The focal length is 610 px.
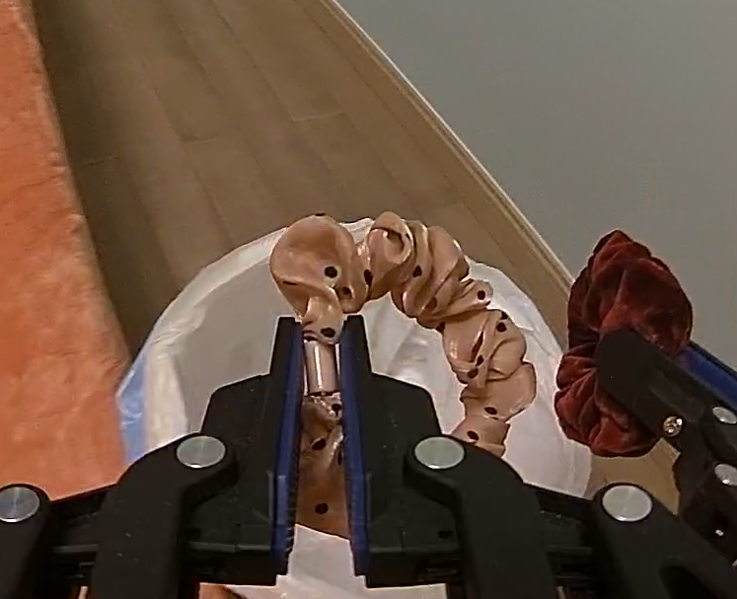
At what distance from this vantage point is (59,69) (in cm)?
108.5

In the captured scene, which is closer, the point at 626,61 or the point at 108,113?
the point at 626,61

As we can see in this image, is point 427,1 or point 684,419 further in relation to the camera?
point 427,1

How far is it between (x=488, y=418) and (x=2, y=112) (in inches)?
17.59

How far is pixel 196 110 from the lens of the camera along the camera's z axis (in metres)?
1.142

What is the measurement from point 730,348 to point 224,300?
2.759ft

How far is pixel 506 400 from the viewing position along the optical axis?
146 millimetres

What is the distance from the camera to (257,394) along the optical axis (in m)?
0.101

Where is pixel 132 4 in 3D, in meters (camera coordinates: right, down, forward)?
(-0.573, -0.700, 1.269)

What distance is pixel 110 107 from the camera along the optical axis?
1.078m

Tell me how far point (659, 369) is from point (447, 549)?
10.2 centimetres

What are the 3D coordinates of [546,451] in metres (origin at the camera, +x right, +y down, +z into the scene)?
(0.113, 0.100, 0.371)

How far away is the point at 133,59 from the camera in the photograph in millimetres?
1167

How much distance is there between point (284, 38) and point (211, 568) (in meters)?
1.436

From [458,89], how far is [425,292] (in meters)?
1.103

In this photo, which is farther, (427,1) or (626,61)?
(427,1)

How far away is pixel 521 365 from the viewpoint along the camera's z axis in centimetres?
14.7

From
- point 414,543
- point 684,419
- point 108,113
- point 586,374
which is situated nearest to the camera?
point 414,543

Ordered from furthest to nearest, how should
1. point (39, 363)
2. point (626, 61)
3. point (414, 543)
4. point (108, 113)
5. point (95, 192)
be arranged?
point (108, 113)
point (95, 192)
point (626, 61)
point (39, 363)
point (414, 543)

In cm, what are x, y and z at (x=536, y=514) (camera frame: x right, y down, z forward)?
(2.2, 2.9, 7.4)

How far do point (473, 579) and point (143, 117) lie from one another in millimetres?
1179

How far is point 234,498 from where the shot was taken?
8.0cm

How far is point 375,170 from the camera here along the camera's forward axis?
3.915 feet
